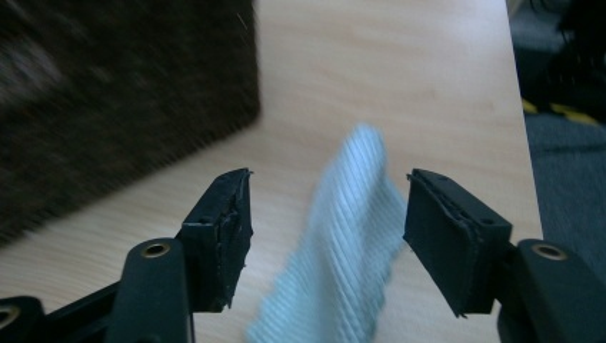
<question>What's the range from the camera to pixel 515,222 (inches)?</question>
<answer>The depth is 7.0 in.</answer>
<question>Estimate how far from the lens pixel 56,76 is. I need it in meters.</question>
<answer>Pixel 56,76 sits about 0.124 m away.</answer>
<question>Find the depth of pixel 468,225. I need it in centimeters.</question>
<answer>The depth is 7.1 cm.</answer>
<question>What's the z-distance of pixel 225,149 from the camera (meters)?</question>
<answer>I'd say 0.202 m.</answer>
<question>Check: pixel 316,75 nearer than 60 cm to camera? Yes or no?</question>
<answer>Yes</answer>
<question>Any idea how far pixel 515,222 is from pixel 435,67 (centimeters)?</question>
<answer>About 13.5 cm apart.</answer>
